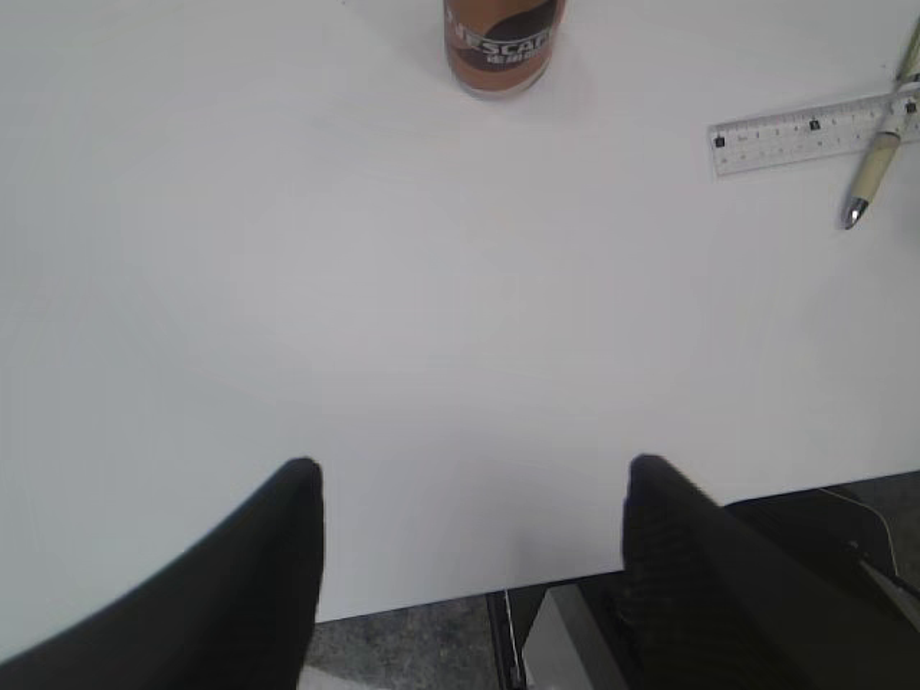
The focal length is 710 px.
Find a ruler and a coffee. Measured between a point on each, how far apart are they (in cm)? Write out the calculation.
Ruler: pixel (805, 135), depth ~ 38.8 cm
Coffee: pixel (499, 43), depth ~ 32.5 cm
Offset in the image plane ~ 17.2 cm
Depth offset = 38.8 - 32.5 = 6.3 cm
Straight-line distance = sqrt(offset in the image plane**2 + depth offset**2) = sqrt(17.2**2 + 6.3**2) = 18.3 cm
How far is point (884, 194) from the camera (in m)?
0.386
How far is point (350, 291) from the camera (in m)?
0.384
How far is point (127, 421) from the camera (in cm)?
38.0
